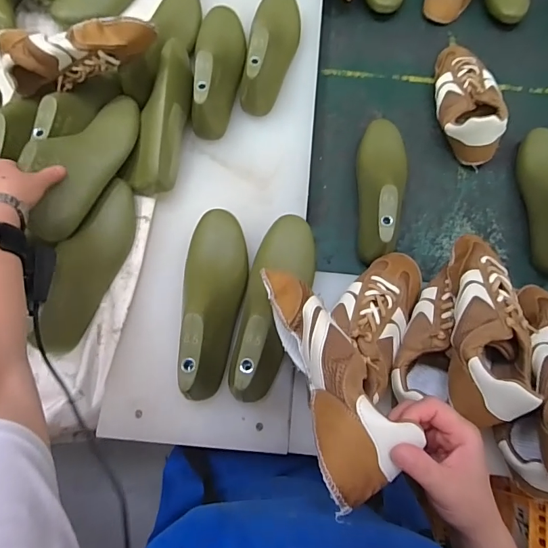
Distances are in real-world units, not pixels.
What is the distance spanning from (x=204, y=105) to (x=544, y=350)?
0.544m

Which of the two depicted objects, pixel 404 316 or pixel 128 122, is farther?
pixel 128 122

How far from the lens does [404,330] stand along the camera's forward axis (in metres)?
0.531

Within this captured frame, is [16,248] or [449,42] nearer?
[16,248]

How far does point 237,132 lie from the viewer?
67.5cm

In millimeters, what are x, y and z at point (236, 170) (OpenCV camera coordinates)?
(-59, -164, 650)

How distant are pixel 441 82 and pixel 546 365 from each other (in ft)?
1.711

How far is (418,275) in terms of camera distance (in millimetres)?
573

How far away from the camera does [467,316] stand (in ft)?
1.525

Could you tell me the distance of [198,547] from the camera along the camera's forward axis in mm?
245

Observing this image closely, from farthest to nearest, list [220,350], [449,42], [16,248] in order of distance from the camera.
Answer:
[449,42] → [220,350] → [16,248]

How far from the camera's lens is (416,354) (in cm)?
49.9

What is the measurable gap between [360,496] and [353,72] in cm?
72.9

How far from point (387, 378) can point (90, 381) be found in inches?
14.89

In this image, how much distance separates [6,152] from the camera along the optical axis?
1.891ft

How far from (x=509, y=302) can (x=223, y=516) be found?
1.257 feet

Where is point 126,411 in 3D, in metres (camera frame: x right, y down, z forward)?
(-0.189, 0.175, 0.527)

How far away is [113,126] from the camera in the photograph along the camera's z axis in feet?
1.945

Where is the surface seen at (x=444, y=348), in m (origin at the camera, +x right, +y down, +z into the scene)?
(0.203, 0.089, 0.490)

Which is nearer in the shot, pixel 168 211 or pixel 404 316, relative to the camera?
pixel 404 316

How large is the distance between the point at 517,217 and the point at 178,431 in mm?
614

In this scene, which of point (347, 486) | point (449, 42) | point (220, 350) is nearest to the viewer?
point (347, 486)

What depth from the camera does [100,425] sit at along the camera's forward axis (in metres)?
0.521
